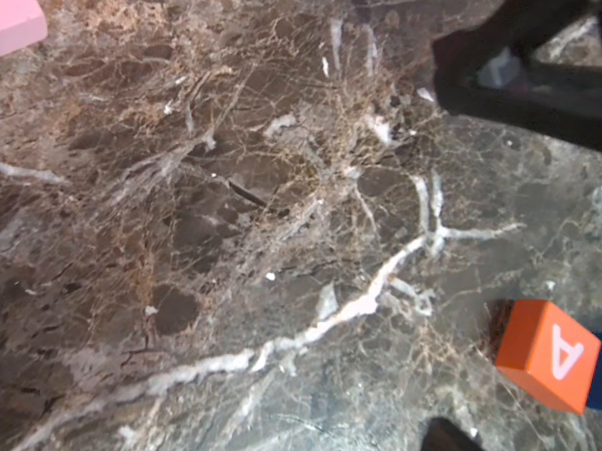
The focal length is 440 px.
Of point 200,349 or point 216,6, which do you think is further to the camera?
point 216,6

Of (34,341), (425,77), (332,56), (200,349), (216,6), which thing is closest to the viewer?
(34,341)

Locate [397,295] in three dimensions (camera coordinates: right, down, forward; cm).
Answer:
(3.6, 2.5, 19.0)

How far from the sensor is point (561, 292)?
0.227m

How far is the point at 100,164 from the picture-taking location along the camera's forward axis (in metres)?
0.145

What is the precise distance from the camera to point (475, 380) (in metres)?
0.199

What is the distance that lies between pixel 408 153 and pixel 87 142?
134mm

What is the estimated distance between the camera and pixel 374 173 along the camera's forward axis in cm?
19.5

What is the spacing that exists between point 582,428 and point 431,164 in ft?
0.389

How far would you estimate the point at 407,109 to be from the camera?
20.8cm

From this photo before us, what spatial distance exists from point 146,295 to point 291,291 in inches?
2.13

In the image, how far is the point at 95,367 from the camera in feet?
0.445

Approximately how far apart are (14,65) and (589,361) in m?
0.243

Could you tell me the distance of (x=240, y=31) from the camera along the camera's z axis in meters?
0.177

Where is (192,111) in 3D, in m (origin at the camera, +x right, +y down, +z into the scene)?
(-0.042, -0.041, 0.163)

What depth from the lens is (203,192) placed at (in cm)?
16.1

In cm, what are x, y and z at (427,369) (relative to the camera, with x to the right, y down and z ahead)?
(4.6, 5.2, 19.0)

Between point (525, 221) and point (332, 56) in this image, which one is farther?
point (525, 221)

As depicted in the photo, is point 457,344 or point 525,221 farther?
point 525,221

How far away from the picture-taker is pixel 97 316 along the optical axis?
0.138 meters

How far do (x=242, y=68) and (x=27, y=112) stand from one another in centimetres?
8.4

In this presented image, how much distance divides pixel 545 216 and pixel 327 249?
112mm

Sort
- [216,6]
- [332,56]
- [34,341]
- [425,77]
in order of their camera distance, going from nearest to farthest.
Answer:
[34,341]
[216,6]
[332,56]
[425,77]
